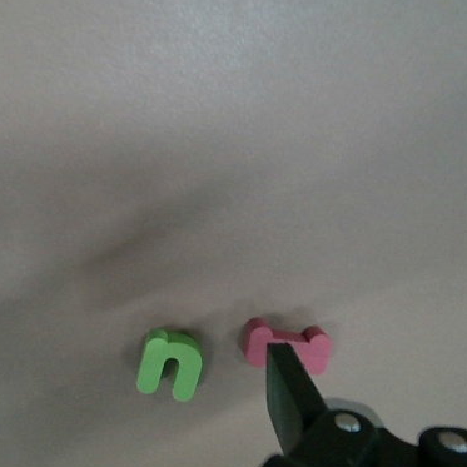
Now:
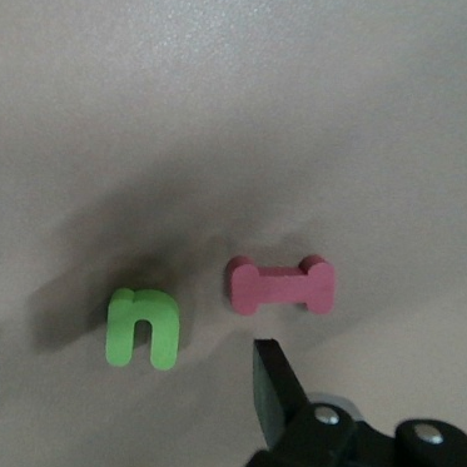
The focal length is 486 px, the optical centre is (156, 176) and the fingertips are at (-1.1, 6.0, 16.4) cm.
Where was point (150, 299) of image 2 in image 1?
[181, 342]
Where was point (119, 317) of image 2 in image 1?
[154, 353]
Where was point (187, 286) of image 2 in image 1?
[210, 337]
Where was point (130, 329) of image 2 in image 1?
[161, 365]
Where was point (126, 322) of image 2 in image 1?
[158, 358]
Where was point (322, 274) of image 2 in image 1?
[321, 344]
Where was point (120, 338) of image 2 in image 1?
[151, 370]
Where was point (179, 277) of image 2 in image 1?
[205, 328]
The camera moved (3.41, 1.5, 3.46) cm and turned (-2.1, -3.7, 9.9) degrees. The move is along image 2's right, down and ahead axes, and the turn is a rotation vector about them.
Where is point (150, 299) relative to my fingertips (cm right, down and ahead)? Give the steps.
In image 1: (181, 342)
Lens distortion: small
Without the rotation = (181, 342) rotated by (2.1, 3.7, -9.9) degrees = (239, 314)
Disparity in x = 239 - 150 = 89 px
Pixels from centre = 239 - 156 = 83 px
Depth = (focal length · move right - pixels from centre · move ahead) / disparity = (486 · 3.41 - 83 · 3.46) / 89 = (1657.26 - 287.18) / 89 = 1370.08 / 89 = 15.4 cm
Right of the camera = (x - centre x) · depth / focal length = (150 - 156) · 15.4 / 486 = -0.2 cm
Down from the camera = (y - centre y) · depth / focal length = (299 - 176) · 15.4 / 486 = 3.9 cm
Offset = (right, down, depth) - fingertips = (-0.2, 3.9, 15.4) - (-1.1, 6.0, 16.4) = (0.9, -2.1, -1.0) cm
Would the fingertips close on that exact spot? no
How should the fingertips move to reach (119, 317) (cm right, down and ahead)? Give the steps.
In image 1: (154, 353)
Lens distortion: small
Without the rotation = (154, 353) rotated by (2.1, 3.7, -9.9) degrees = (214, 329)
Disparity in x = 214 - 119 = 95 px
Pixels from centre = 214 - 156 = 58 px
Depth = (focal length · move right - pixels from centre · move ahead) / disparity = (486 · 3.41 - 58 · 3.46) / 95 = (1657.26 - 200.68) / 95 = 1456.58 / 95 = 15.3 cm
Right of the camera = (x - centre x) · depth / focal length = (119 - 156) · 15.3 / 486 = -1.2 cm
Down from the camera = (y - centre y) · depth / focal length = (317 - 176) · 15.3 / 486 = 4.4 cm
Offset = (right, down, depth) - fingertips = (-1.2, 4.4, 15.3) - (-1.1, 6.0, 16.4) = (-0.1, -1.6, -1.1) cm
Would the fingertips close on that exact spot? maybe
